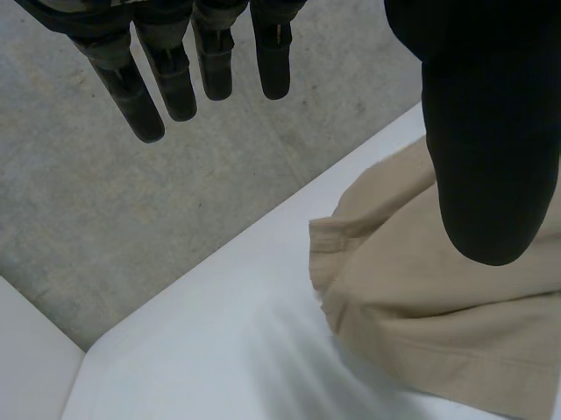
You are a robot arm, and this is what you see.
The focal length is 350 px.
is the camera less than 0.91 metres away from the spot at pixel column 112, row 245 yes
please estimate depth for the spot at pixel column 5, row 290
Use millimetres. Maybe 589 millimetres.
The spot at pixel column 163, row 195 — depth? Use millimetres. 683 millimetres.
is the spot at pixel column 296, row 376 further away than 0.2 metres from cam yes
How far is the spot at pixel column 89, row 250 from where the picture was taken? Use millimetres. The spot at pixel column 89, row 250 sits about 657 millimetres away.
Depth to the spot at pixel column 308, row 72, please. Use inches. Depth: 28.9 inches.
